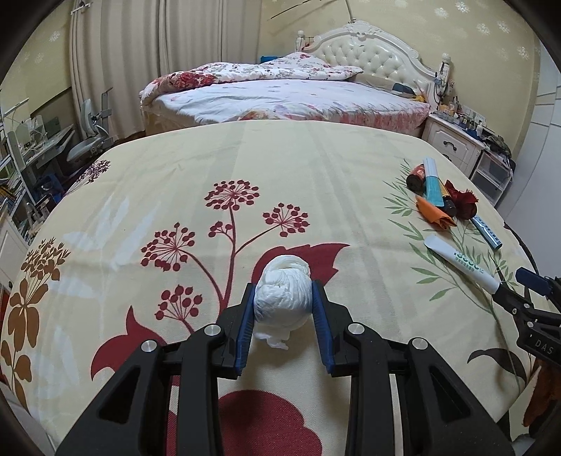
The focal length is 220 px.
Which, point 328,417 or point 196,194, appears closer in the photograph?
point 328,417

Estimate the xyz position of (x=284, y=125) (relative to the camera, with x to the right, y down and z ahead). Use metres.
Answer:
(0.002, -0.206, 0.365)

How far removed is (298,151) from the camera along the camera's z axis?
0.953 feet

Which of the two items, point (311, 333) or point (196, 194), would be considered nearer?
point (311, 333)

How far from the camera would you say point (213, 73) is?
87.2 centimetres

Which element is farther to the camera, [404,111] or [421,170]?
[404,111]

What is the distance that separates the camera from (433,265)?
16.2 cm

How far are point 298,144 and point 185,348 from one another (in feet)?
1.007

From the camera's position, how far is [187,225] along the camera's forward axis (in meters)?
0.183

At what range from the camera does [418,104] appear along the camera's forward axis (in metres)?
1.180

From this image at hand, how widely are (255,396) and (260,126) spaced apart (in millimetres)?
392

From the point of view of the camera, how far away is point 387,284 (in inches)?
5.86

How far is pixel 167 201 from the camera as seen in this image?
20.6 centimetres

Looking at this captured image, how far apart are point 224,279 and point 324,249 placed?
0.264 feet

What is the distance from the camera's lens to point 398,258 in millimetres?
166

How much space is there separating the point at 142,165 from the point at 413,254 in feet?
1.217

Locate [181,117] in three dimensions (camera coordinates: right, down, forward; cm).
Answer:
(-37.2, -43.1, 63.5)

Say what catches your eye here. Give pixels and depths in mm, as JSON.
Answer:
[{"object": "bed", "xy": [288, 95], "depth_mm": 629}, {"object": "crumpled white tissue ball", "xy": [283, 296], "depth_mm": 96}]
